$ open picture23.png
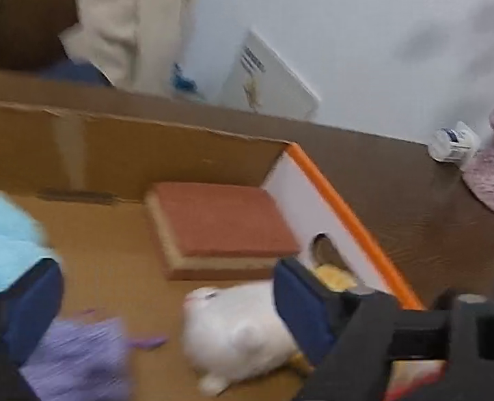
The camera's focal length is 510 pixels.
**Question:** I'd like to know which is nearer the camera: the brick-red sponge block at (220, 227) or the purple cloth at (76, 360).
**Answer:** purple cloth

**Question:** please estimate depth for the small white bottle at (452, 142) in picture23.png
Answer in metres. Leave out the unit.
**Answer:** 0.723

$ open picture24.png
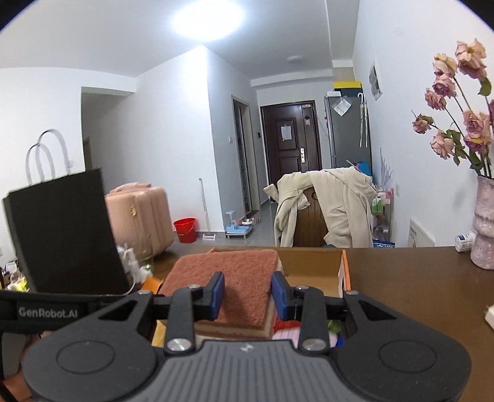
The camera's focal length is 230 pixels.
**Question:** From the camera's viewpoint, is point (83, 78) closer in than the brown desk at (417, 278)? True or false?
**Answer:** false

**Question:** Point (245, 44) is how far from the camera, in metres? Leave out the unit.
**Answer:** 2.505

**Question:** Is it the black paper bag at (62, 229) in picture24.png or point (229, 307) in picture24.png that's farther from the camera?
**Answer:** black paper bag at (62, 229) in picture24.png

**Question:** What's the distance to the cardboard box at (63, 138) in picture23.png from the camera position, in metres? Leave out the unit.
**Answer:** 0.322

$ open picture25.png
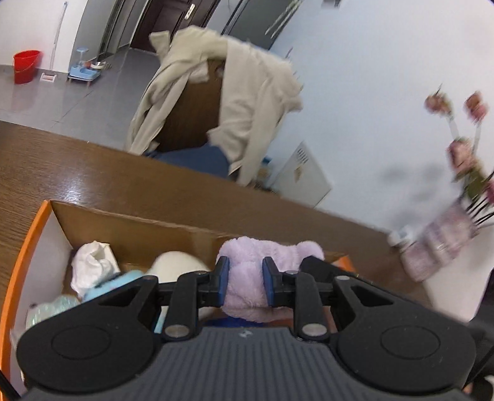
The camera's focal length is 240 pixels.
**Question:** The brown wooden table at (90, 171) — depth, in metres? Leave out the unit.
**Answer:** 0.260

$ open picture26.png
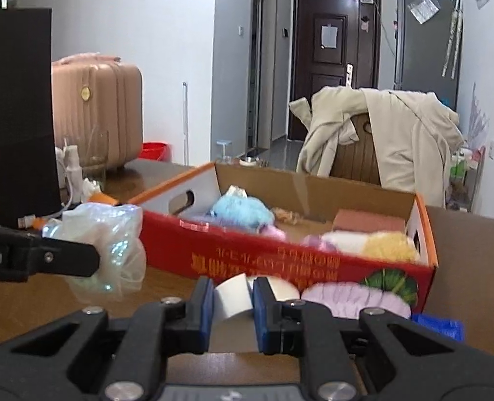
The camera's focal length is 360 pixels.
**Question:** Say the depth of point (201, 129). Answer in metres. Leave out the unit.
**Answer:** 2.977

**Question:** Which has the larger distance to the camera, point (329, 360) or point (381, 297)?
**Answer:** point (381, 297)

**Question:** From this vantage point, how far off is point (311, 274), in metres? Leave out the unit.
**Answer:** 0.321

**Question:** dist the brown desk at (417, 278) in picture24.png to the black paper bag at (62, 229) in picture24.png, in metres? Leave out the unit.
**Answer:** 0.796

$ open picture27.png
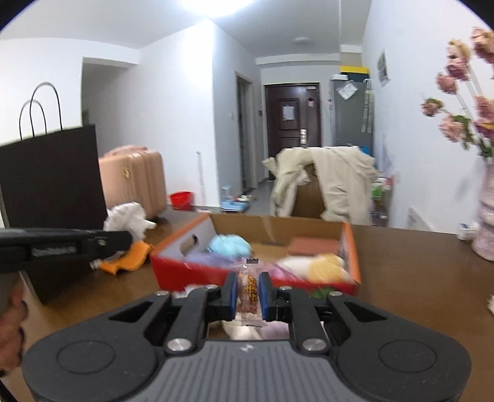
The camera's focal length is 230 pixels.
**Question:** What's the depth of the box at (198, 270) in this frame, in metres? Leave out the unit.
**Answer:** 0.329

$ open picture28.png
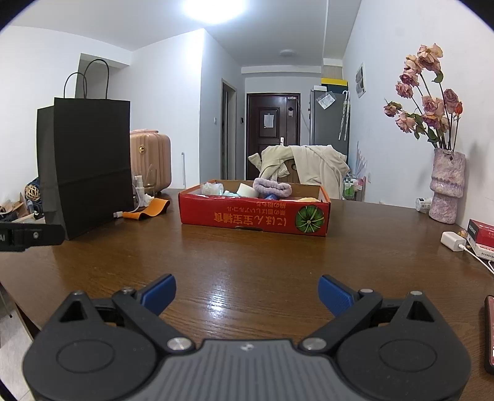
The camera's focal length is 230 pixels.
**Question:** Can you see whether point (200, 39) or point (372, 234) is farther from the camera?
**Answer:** point (200, 39)

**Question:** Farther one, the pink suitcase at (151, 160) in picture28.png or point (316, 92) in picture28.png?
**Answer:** point (316, 92) in picture28.png

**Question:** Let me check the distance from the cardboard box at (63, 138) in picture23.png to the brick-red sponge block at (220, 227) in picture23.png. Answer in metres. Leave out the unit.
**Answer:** 0.122

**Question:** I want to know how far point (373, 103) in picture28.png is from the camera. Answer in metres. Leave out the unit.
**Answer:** 1.551

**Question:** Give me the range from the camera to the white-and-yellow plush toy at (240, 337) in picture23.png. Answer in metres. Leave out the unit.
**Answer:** 0.259

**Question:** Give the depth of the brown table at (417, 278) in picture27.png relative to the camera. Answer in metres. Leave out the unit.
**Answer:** 0.348

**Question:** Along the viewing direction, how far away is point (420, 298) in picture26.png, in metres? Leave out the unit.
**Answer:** 0.292

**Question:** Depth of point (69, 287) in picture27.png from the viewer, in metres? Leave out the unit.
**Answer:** 0.366

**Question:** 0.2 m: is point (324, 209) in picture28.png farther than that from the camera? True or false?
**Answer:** true

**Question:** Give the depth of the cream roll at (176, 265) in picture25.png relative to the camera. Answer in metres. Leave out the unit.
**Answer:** 0.174

